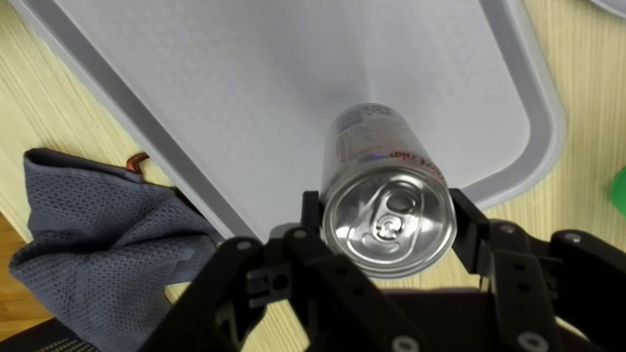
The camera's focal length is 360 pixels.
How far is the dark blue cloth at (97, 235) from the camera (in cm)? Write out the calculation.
Physical size: about 16.7 cm
Edge pixels: (25, 179), (165, 287)
Size in the image = sqrt((165 - 25)^2 + (287 - 179)^2) = 177 px
Distance = focal length * physical size / size in the image = 360 * 16.7 / 177 = 34.0 cm
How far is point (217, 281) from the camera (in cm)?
9.8
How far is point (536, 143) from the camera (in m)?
0.288
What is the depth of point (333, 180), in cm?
15.3
